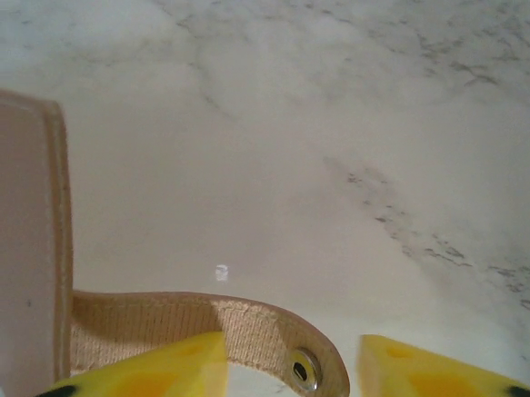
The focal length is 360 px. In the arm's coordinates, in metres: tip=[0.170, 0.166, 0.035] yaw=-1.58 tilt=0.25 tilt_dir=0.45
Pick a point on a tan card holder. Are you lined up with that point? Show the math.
Tan card holder: at (59, 331)
Going straight down, the gripper lands at: (296, 334)
Error right in the picture ≈ -0.073 m
Error up in the picture ≈ -0.003 m
Picture right, in the arm's axes = (cos(yaw), sin(yaw)) = (cos(-1.58), sin(-1.58)) = (-0.009, -1.000)
Picture up, in the arm's axes = (-sin(yaw), cos(yaw)) = (1.000, -0.009)
Move = error right · picture right + error up · picture up = -0.073 · (-0.009, -1.000) + (-0.003) · (1.000, -0.009) = (-0.002, 0.073) m
New position = tip + move = (0.170, 0.166) + (-0.002, 0.073) = (0.168, 0.239) m
Distance to move = √((-0.002)² + 0.073²) = 0.073 m
Lined up (within 0.02 m)? 0.073 ≥ 0.02, so no
